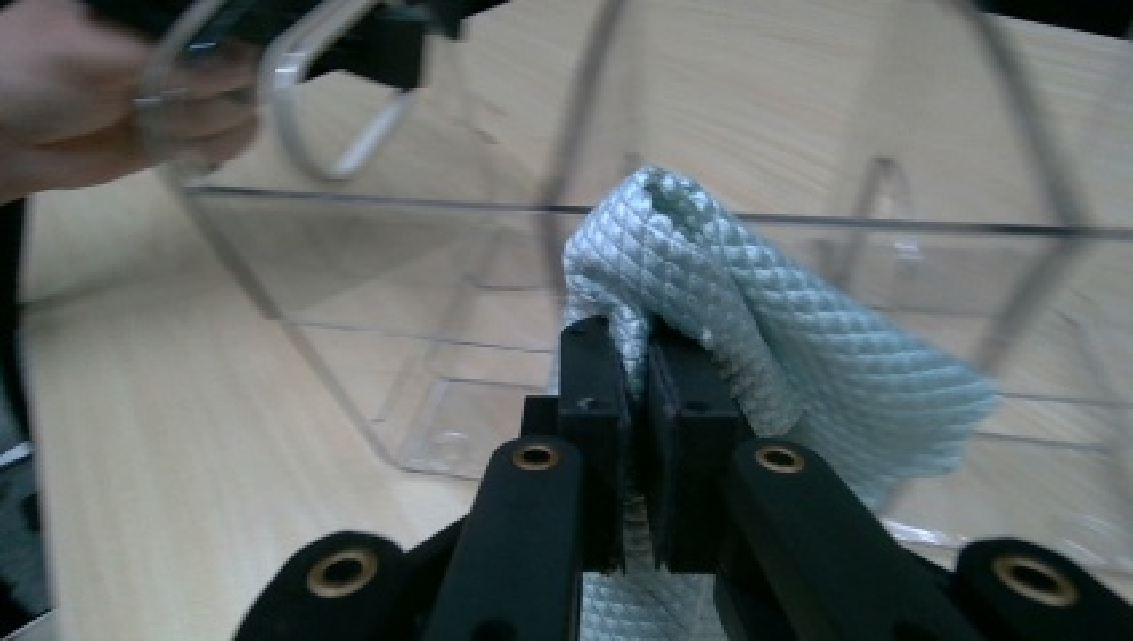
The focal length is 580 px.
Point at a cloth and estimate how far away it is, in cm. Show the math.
Position in the image: (843, 385)
Endpoints: (579, 230), (938, 472)
Size in the image = sqrt((938 - 579)**2 + (472 - 230)**2) = 433 px
Physical size ~ 7.6 cm
Distance = focal length * physical size / size in the image = 580 * 7.6 / 433 = 10.2 cm
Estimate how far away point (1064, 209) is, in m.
0.26
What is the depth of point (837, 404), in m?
0.10
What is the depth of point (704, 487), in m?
0.07
